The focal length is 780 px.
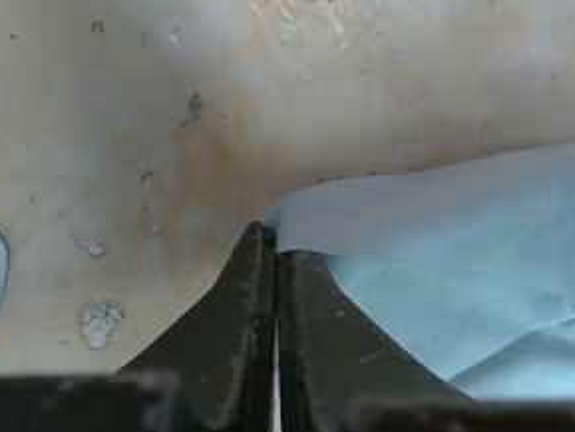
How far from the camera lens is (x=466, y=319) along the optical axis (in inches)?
6.79

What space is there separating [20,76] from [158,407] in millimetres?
109

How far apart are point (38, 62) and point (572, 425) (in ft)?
0.388

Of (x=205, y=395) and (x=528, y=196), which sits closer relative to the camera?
(x=205, y=395)

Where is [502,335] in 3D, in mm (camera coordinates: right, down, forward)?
(48, 26, 177)

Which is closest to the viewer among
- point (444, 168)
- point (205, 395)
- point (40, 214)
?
point (205, 395)

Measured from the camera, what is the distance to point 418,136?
16.1 centimetres

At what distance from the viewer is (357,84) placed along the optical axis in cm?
15.4

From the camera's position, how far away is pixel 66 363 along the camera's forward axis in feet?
0.481

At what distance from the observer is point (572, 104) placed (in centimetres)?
17.2

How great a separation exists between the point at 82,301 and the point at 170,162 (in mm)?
30

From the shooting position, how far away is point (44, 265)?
5.55 inches

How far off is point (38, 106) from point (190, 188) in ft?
0.103

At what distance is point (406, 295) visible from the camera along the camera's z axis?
0.538 ft

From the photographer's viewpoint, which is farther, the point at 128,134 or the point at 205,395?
the point at 128,134

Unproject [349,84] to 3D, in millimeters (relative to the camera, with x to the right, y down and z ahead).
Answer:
(12, -26, 153)

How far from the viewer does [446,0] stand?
0.511 feet

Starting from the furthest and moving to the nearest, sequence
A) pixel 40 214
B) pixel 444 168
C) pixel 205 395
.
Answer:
pixel 444 168
pixel 40 214
pixel 205 395

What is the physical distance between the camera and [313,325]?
9.6 cm

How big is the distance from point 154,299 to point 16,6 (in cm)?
5.9

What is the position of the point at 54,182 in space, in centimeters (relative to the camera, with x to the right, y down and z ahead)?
(-4.2, -0.6, 13.8)

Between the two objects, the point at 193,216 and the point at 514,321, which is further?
the point at 514,321

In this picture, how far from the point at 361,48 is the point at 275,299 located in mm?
64
